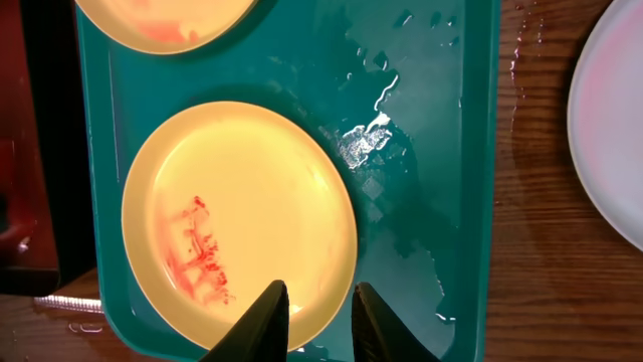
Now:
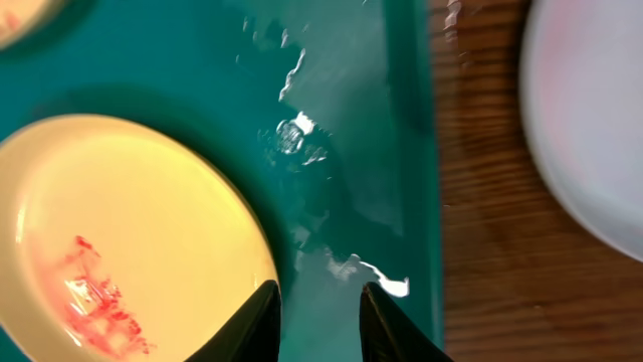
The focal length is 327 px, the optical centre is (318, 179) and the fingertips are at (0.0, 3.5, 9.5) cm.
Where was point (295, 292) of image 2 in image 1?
[364, 262]
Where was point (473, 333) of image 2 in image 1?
[510, 322]
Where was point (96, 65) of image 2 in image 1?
[245, 70]
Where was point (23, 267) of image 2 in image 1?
[147, 217]
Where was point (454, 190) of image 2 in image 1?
[504, 193]
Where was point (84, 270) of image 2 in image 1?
[193, 225]
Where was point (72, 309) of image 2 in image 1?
[175, 256]
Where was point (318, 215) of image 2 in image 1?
[392, 201]
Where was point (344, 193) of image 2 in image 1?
[416, 185]
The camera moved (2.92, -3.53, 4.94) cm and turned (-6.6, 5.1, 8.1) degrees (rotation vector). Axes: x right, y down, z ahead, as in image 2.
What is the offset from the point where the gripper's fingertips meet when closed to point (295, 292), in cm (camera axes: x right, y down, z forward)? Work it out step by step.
Match in image 1: (364, 262)
Lens distortion: small
With the camera's turn undone = (364, 262) rotated by (6.6, -5.1, -8.1) degrees = (342, 217)
Parallax in y = 217 − 292 = -75 px
Pixels from centre = 217 − 179 = 38 px
Depth = (focal length × move down − pixels from centre × move ahead) ÷ parallax = (327 × (-3.53) − 38 × 4.94) ÷ (-75) = (-1154.31 − 187.72) ÷ (-75) = -1342.03 ÷ (-75) = 17.9 cm
Right of the camera = (x − centre x) × depth ÷ focal length = (295 − 318) × 17.9 ÷ 327 = -1.3 cm
Down from the camera = (y − centre y) × depth ÷ focal length = (292 − 179) × 17.9 ÷ 327 = 6.2 cm
Offset = (right, down, depth) − fingertips = (-1.3, 6.2, 17.9) − (0.0, 3.5, 9.5) = (-1.3, 2.7, 8.4) cm
If I closed now, would that point be between the fingertips? no
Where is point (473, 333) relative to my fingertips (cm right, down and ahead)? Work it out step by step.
Match in image 1: (510, 322)
Lens distortion: small
With the camera's turn undone = (510, 322) rotated by (6.6, -5.1, -8.1) degrees = (481, 250)
Parallax in y = 250 − 333 = -83 px
Pixels from centre = 250 − 179 = 71 px
Depth = (focal length × move down − pixels from centre × move ahead) ÷ parallax = (327 × (-3.53) − 71 × 4.94) ÷ (-83) = (-1154.31 − 350.74) ÷ (-83) = -1505.05 ÷ (-83) = 18.1 cm
Right of the camera = (x − centre x) × depth ÷ focal length = (473 − 318) × 18.1 ÷ 327 = 8.6 cm
Down from the camera = (y − centre y) × depth ÷ focal length = (333 − 179) × 18.1 ÷ 327 = 8.5 cm
Offset = (right, down, depth) − fingertips = (8.6, 8.5, 18.1) − (0.0, 3.5, 9.5) = (8.6, 5.0, 8.6) cm
If I closed now, would that point be between the fingertips? no
